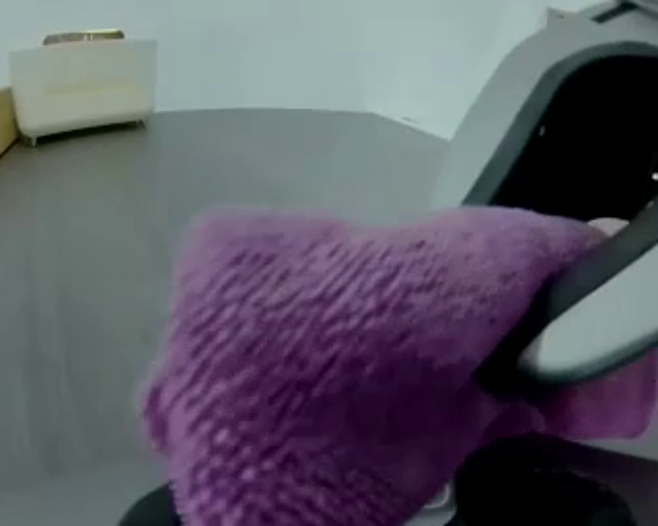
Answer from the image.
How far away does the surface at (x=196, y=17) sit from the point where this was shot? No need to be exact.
19 inches.
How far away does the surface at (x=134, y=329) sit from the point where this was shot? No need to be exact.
5 inches.
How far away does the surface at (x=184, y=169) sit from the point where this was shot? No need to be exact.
12 inches.
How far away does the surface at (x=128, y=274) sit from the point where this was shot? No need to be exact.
7 inches.
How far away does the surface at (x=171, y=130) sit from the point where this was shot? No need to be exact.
17 inches.
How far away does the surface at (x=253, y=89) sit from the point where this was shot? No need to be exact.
25 inches.
